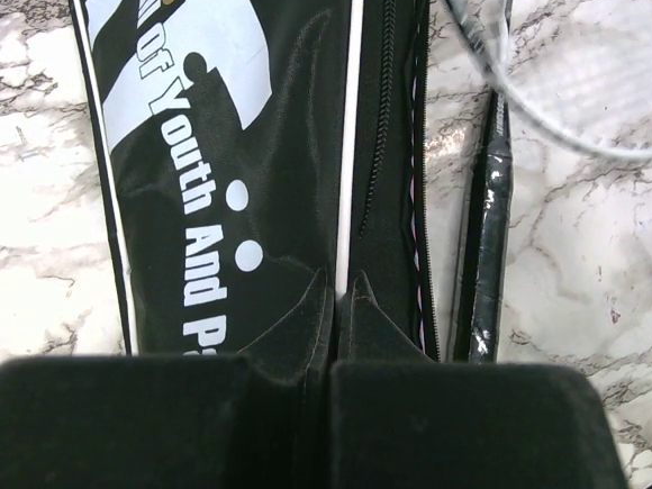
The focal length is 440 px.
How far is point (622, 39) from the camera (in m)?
0.296
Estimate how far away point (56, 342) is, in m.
0.221
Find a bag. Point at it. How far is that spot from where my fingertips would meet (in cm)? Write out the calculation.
Where the fingertips would meet: pixel (343, 280), depth ≈ 14.9 cm
Bag: pixel (241, 103), depth ≈ 18.0 cm
Forward = object depth - fingertip depth = 18.0 - 14.9 = 3.1 cm
Right of the fingertips ≈ -4.4 cm
Down from the fingertips ≈ -6.8 cm
Straight-line distance = √(forward² + right² + down²) = √(3.1² + (-4.4)² + (-6.8)²) = 8.7 cm
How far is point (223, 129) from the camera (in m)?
0.183
